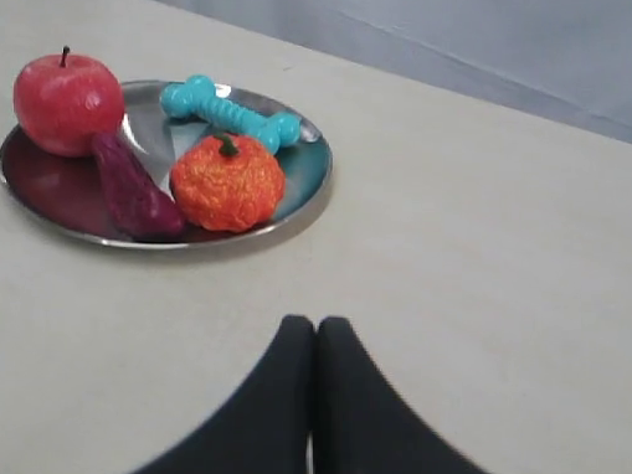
(1) For this image, is pixel (176, 310) less than 0.9 metres away from the camera? (Y/N)
Solution: Y
(2) Distance from camera to pixel (560, 44): does it exceed 0.4 metres? (Y/N)
Solution: Y
(3) Quick one: pixel (453, 53) or pixel (570, 259), which is farther out from the camera?
Solution: pixel (453, 53)
(4) Pixel (561, 51) — depth, in m? Number only.
Solution: 0.980
(5) Could you work out the distance between pixel (143, 88) and pixel (561, 51), in m? Number only.
Solution: 0.704
(6) What's the camera's distance to pixel (67, 398), in m? Number only.
Solution: 0.323
